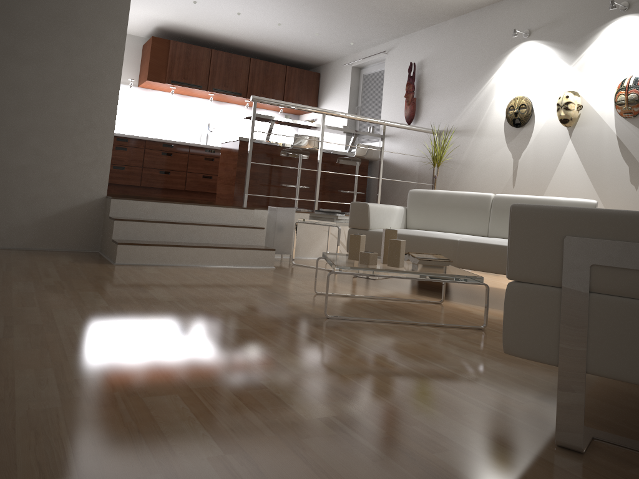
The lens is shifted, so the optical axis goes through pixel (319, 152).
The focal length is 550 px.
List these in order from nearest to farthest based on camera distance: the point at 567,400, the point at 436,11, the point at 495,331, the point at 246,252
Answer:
the point at 567,400
the point at 495,331
the point at 246,252
the point at 436,11

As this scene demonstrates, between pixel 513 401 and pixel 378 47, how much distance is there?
20.8ft

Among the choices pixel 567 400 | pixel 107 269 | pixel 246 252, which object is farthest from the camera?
pixel 246 252

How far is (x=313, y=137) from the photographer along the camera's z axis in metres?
6.18

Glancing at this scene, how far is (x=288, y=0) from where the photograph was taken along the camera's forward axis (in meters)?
6.21

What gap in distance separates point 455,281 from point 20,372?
1873 millimetres

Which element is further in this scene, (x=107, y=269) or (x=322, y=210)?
(x=322, y=210)

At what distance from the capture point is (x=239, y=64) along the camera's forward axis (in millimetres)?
8254

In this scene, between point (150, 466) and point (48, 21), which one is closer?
point (150, 466)

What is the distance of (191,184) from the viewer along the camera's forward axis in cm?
782

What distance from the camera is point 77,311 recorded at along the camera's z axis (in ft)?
7.47

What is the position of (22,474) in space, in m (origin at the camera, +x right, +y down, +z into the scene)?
(-0.53, 0.58, 0.98)

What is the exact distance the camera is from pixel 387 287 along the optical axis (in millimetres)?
3820

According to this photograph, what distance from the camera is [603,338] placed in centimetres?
128

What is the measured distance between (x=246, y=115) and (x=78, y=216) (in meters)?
2.53

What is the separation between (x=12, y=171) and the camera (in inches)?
163

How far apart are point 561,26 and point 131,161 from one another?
18.0ft

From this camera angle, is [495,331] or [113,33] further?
[113,33]

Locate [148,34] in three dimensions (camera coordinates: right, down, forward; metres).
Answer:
(-2.51, -1.73, 8.04)

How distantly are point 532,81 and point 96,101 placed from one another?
3.93 meters

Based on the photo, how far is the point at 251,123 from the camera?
5.13m

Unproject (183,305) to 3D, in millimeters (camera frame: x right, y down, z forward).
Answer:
(-647, 727, 2593)

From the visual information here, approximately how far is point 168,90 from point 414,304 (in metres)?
5.99
